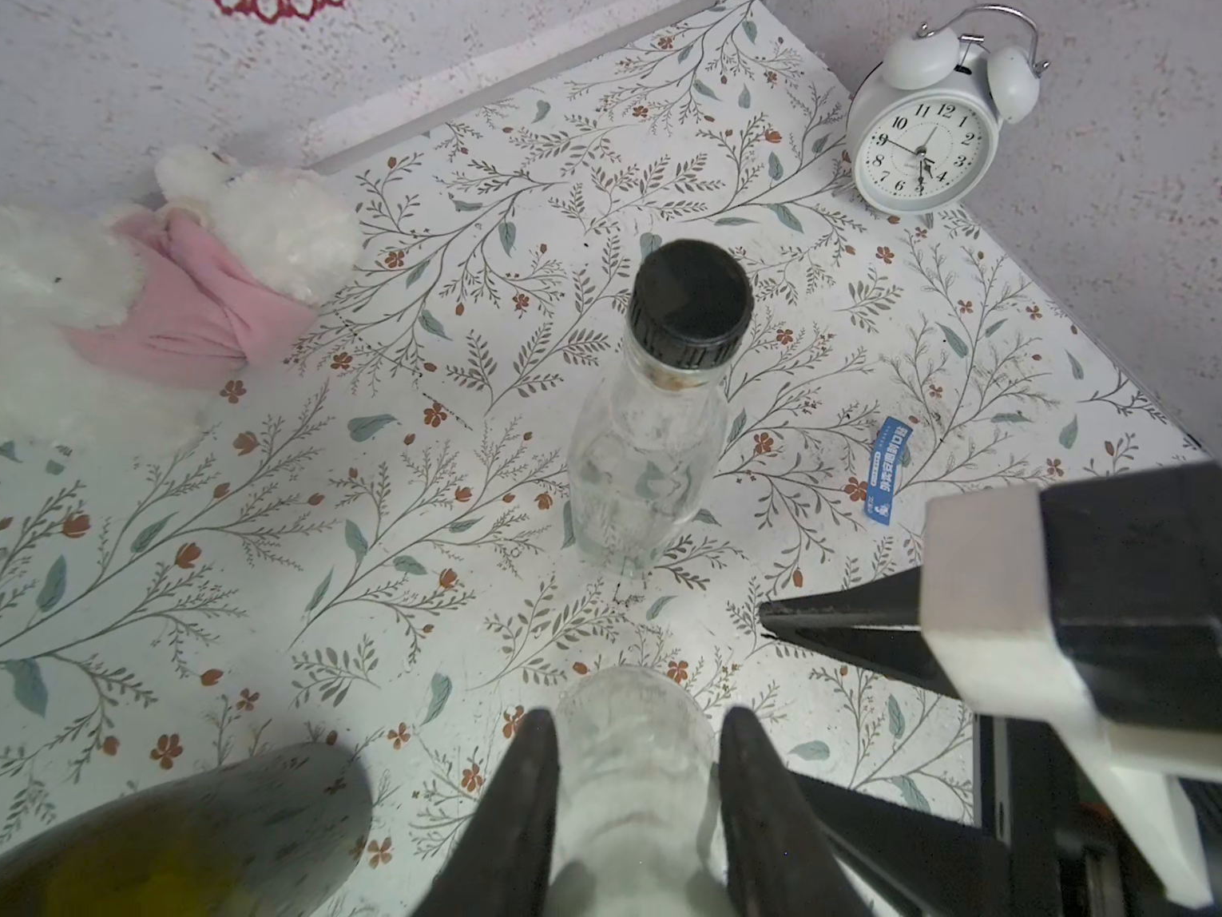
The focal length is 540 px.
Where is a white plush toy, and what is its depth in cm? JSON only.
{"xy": [106, 319], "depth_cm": 27.0}
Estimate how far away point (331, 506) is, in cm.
35.0
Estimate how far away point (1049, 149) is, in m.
0.47
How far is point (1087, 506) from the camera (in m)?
0.10
